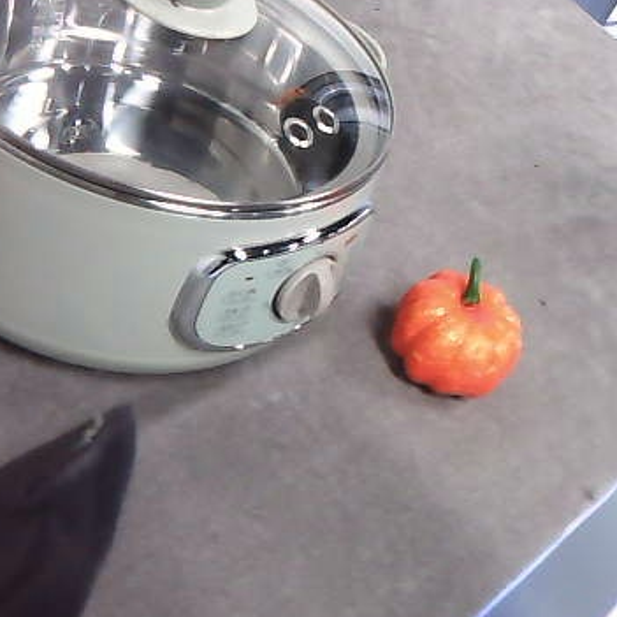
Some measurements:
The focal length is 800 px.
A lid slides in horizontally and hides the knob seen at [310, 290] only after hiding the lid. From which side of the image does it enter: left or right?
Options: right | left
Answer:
left
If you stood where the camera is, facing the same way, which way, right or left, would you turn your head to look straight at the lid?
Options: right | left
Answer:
left
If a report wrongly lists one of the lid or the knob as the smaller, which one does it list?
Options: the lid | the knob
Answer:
the lid
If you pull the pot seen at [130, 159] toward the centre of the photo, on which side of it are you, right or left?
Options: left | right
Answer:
right
